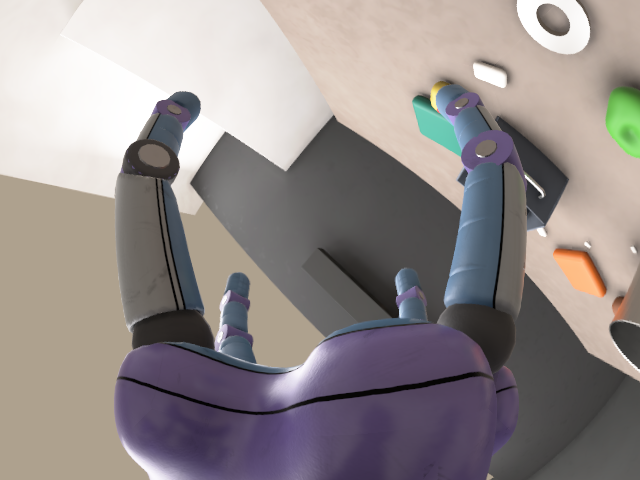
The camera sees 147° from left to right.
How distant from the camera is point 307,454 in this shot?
0.024m

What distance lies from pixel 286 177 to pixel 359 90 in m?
0.848

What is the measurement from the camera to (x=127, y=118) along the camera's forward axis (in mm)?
928

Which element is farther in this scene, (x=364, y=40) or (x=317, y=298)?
(x=317, y=298)

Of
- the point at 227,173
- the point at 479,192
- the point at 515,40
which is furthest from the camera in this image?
the point at 227,173

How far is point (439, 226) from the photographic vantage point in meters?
1.046

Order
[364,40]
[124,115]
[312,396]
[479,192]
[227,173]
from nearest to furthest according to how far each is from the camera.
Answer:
[312,396]
[479,192]
[364,40]
[124,115]
[227,173]

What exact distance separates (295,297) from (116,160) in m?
1.289

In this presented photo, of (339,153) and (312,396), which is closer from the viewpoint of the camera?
(312,396)

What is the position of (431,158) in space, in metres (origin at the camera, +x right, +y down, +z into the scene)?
(0.292, -0.213, 0.583)

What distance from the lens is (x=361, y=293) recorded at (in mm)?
1047

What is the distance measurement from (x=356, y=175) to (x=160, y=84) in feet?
3.093

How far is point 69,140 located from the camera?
713 millimetres

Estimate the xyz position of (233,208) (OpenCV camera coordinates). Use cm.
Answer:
(-52.2, -19.0, 143.6)

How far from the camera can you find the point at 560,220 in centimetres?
29.7

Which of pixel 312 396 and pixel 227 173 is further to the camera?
pixel 227 173

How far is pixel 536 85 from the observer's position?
0.521ft

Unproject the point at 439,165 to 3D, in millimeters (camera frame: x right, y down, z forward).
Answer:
(313, -195, 581)

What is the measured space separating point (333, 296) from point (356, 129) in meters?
0.702

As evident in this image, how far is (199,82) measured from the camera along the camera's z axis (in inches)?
24.25

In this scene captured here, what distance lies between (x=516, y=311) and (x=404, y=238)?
1103 millimetres

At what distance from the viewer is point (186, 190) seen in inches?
63.87

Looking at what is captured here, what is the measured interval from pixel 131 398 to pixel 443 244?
45.93 inches
